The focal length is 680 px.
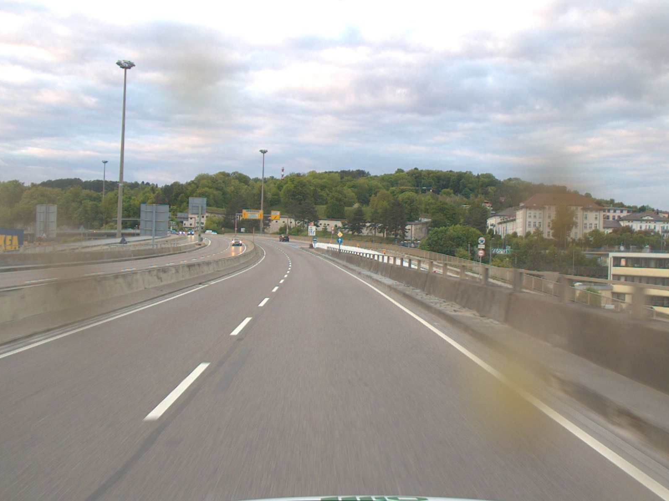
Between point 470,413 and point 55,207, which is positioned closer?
point 470,413

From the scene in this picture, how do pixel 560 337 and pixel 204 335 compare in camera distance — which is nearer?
pixel 560 337

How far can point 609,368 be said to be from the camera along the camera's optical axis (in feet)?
25.5

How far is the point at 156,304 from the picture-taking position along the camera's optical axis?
1791cm

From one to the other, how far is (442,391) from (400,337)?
431 centimetres

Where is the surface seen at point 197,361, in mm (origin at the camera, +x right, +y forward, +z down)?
(-1823, 9048, 1420)

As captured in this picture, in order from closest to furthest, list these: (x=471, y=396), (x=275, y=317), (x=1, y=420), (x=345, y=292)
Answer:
1. (x=1, y=420)
2. (x=471, y=396)
3. (x=275, y=317)
4. (x=345, y=292)

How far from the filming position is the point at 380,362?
30.1ft

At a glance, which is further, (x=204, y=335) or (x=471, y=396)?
(x=204, y=335)

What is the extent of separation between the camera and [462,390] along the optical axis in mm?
7400

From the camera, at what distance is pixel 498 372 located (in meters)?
8.51

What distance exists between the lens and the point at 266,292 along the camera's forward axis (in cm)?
2348

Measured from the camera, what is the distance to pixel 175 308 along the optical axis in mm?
16793

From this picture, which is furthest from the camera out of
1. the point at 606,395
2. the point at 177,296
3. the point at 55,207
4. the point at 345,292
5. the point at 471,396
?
the point at 55,207

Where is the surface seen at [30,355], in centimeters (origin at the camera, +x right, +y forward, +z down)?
(-425, 946, 141)

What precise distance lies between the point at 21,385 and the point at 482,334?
7075 mm

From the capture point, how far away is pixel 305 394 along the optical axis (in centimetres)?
710

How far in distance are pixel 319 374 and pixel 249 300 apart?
11765 mm

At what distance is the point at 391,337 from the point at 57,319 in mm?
6446

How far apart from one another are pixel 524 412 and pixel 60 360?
605 cm

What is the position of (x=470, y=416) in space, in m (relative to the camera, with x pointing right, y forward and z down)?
(1.27, 6.31, 1.48)

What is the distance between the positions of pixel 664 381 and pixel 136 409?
5160 mm

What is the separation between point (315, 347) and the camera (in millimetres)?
10435
